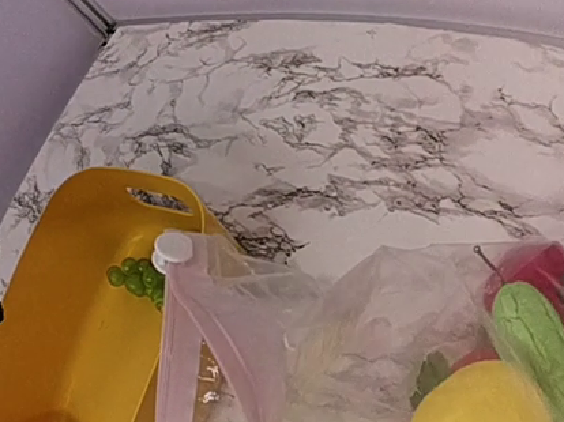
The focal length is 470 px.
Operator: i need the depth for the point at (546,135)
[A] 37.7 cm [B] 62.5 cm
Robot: [A]
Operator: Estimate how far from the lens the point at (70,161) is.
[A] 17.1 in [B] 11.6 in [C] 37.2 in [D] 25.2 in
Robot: [D]
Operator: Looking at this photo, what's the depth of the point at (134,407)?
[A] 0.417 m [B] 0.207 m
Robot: [A]
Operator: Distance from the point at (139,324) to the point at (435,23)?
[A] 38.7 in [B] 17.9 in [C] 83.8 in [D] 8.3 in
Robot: [B]
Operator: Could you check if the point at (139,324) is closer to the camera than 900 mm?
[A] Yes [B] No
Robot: [A]
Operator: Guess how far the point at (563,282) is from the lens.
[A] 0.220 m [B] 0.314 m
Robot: [B]
